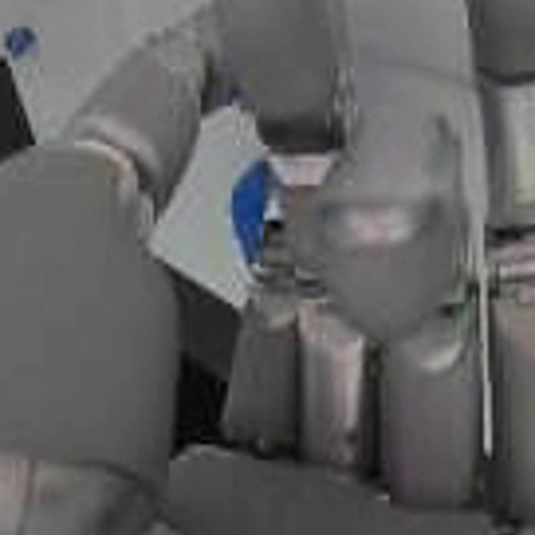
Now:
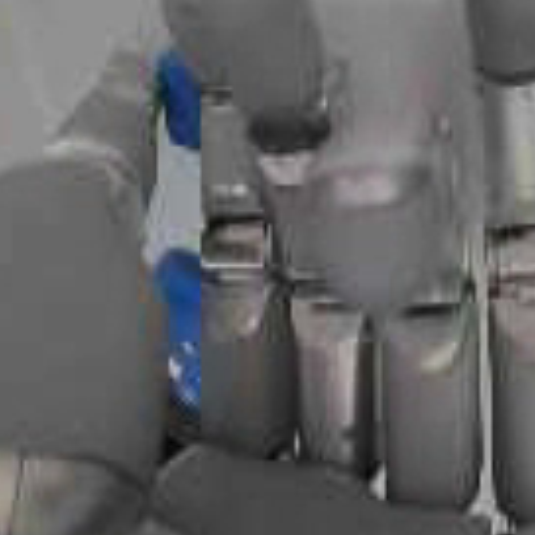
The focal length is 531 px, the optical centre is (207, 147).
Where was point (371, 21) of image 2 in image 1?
out of view
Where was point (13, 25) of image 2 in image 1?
out of view
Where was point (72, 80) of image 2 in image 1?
out of view
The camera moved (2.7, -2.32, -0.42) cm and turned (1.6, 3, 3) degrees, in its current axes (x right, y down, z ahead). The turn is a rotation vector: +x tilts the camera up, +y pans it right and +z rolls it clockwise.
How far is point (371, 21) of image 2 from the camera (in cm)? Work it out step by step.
In image 1: out of view, so can't triangulate
Depth ≈ 11.5 cm
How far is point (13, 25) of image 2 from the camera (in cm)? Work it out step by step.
In image 1: out of view, so can't triangulate
Depth ≈ 20.2 cm
